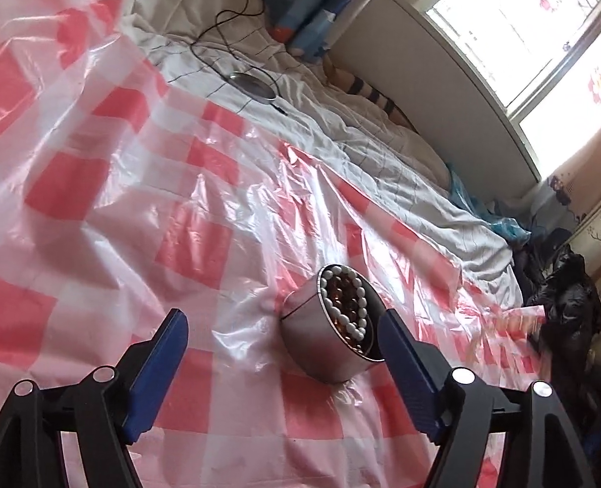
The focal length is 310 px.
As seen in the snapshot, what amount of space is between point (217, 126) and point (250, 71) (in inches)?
12.44

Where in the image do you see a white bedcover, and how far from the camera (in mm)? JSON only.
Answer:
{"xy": [333, 110], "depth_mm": 775}

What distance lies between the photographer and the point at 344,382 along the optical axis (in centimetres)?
26.3

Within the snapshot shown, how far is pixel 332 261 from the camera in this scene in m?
0.36

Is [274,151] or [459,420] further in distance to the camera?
[274,151]

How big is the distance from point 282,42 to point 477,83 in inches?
33.35

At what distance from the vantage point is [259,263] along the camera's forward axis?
0.892ft

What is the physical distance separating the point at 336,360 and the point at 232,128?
0.31 metres

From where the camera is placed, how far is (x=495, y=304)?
732 millimetres

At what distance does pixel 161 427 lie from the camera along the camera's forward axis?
0.477 feet

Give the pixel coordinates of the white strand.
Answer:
[361,302]

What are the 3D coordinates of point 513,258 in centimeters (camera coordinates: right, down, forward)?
(95.5, 7.1, 112.8)

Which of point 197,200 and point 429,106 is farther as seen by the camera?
point 429,106

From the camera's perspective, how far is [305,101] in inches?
27.28

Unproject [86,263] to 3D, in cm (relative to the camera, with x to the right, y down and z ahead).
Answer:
(-13.4, 1.3, 15.9)

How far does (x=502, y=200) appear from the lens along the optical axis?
4.547 ft

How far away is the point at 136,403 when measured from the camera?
64mm

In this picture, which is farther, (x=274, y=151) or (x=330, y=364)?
(x=274, y=151)

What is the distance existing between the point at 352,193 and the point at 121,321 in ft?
1.29

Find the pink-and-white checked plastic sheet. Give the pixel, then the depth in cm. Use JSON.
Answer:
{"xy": [59, 209], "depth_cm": 16.3}
